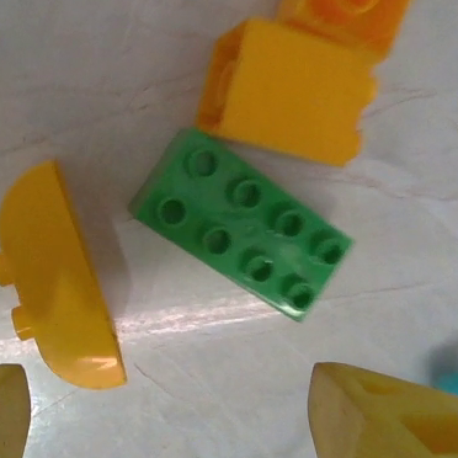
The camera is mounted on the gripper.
Question: If a cursor that belongs on the green lego at x=204, y=200 sat on the yellow brick at x=287, y=91 instead, which way would it be off, left or right?
Answer: right

Question: If the aim is to nudge the green lego at x=204, y=200 so it ends up nearer the yellow brick at x=287, y=91, should the gripper contact the green lego at x=204, y=200 on its left or right side from the camera's perspective?
Answer: left

Question: Would a line sliding down from the top of the photo reach the yellow brick at x=287, y=91 before the green lego at x=204, y=200?
Answer: yes

